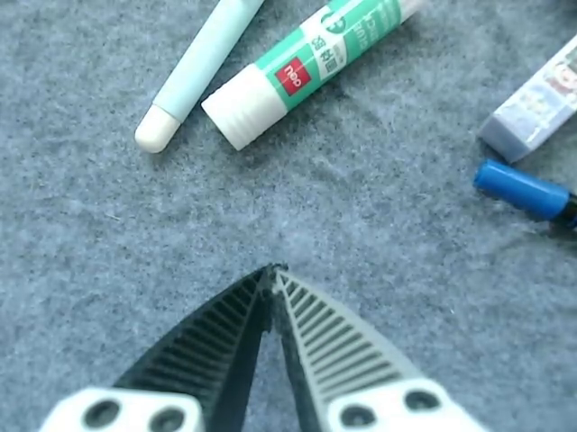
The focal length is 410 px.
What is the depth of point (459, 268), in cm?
13.0
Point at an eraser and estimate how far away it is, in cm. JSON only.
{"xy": [536, 103], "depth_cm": 11.9}
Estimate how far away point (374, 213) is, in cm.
13.5
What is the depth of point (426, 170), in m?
0.134
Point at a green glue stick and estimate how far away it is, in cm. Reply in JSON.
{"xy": [311, 67], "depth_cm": 12.5}
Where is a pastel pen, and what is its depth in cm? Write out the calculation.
Location: (198, 72)
Edge pixels: (181, 59), (210, 79)
Size in the image = √((210 - 181)² + (79 - 59)²) = 35 px
True size ≈ 1.2 cm
Depth = focal length × true size / size in the image = 410 × 1.2 / 35 = 14.1 cm
